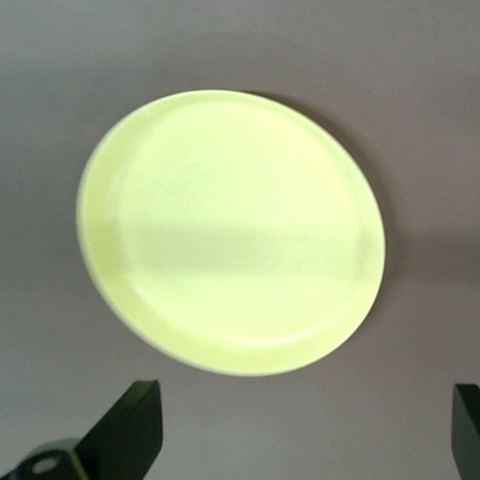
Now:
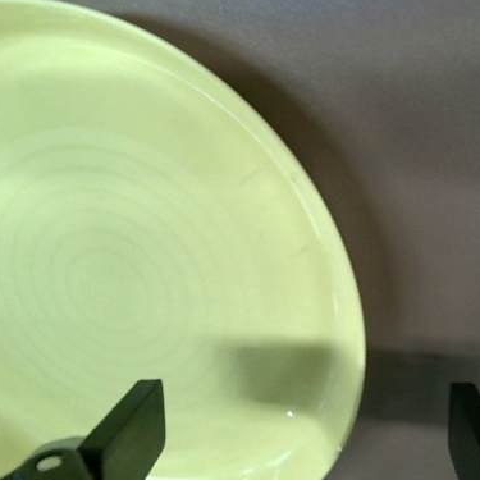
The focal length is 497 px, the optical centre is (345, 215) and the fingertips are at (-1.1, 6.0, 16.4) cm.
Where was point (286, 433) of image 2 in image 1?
[348, 293]
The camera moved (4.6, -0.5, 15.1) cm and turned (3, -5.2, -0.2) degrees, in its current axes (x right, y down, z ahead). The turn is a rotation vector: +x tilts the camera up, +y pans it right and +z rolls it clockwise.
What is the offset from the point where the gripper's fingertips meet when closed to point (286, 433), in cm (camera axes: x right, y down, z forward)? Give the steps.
Match in image 1: (348, 293)
Lens distortion: small
With the camera's turn undone = (348, 293) rotated by (-3, 5.2, 0.2) degrees = (393, 320)
Disparity in y = 320 − 433 = -113 px
Pixels from centre = 320 − 215 = 105 px
Depth = (focal length × move down − pixels from centre × move ahead) / disparity = (497 × (-0.5) − 105 × 15.1) / (-113) = (-248.5 − 1585.5) / (-113) = -1834 / (-113) = 16.2 cm
Right of the camera = (x − centre x) × depth / focal length = (286 − 345) × 16.2 / 497 = -1.9 cm
Down from the camera = (y − centre y) × depth / focal length = (433 − 215) × 16.2 / 497 = 7.1 cm
Offset = (right, down, depth) − fingertips = (-1.9, 7.1, 16.2) − (-1.1, 6.0, 16.4) = (-0.8, 1.1, -0.2) cm
Between the fingers? maybe
